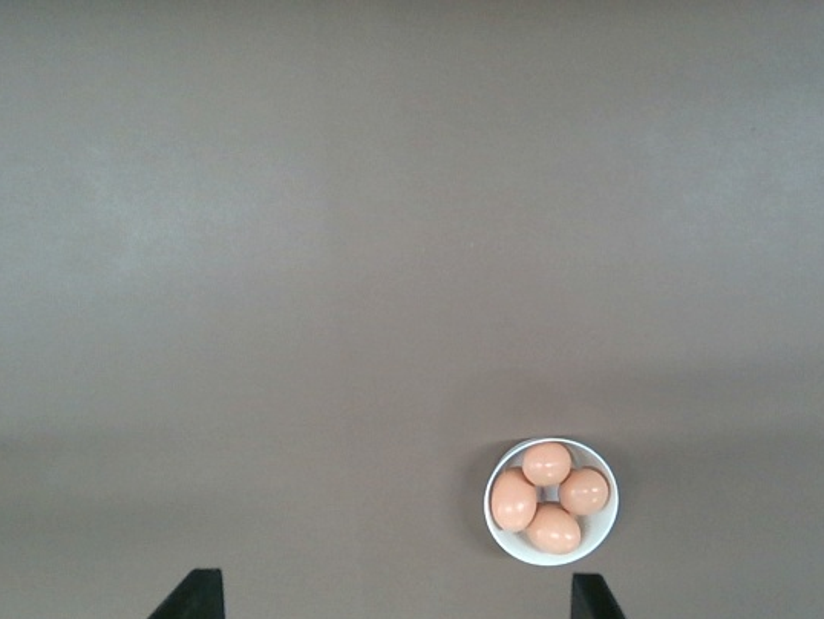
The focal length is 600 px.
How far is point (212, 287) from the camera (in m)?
0.531
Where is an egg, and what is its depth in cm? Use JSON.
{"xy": [552, 532], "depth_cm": 51.4}
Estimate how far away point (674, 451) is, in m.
0.560
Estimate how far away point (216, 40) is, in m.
0.496
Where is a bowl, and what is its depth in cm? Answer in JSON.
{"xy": [596, 524], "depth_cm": 52.8}
